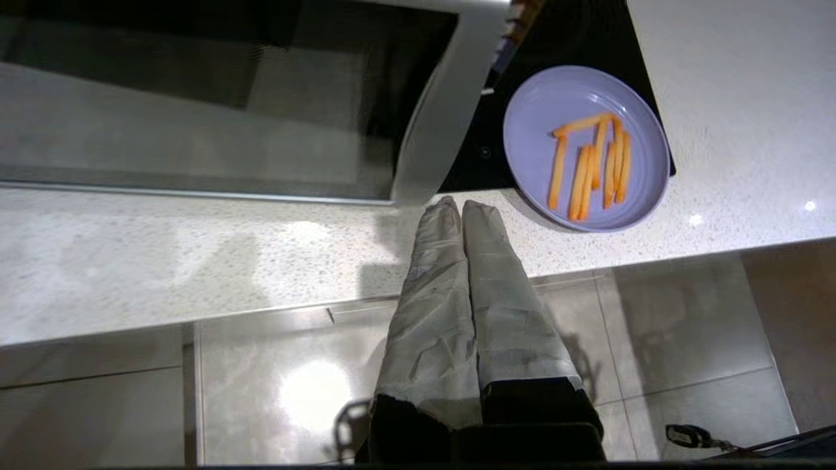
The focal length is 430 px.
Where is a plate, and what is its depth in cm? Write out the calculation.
Location: (570, 92)
Edges: (521, 85), (649, 213)
Apparent size = sqrt((649 - 521)^2 + (213 - 85)^2) = 181 px
Actual size ≈ 19.7 cm
Distance = focal length * actual size / apparent size = 430 * 19.7 / 181 = 46.8 cm
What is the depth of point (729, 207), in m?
0.509
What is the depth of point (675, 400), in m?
1.295
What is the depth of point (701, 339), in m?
1.355
